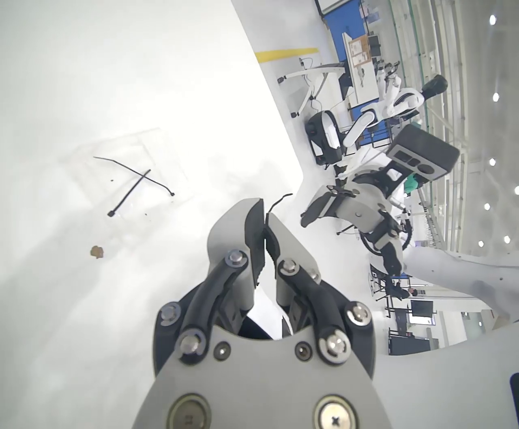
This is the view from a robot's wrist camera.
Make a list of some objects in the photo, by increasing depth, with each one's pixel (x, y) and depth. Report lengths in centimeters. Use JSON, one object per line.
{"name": "brown crumpled piece", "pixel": [97, 252], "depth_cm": 19.8}
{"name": "white desk", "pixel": [128, 128], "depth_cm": 23.6}
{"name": "cardboard box", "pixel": [359, 48], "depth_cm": 168.6}
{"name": "white desk", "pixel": [365, 89], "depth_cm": 193.8}
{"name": "white desk", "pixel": [326, 6], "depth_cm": 386.1}
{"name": "black monitor", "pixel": [419, 308], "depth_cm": 468.6}

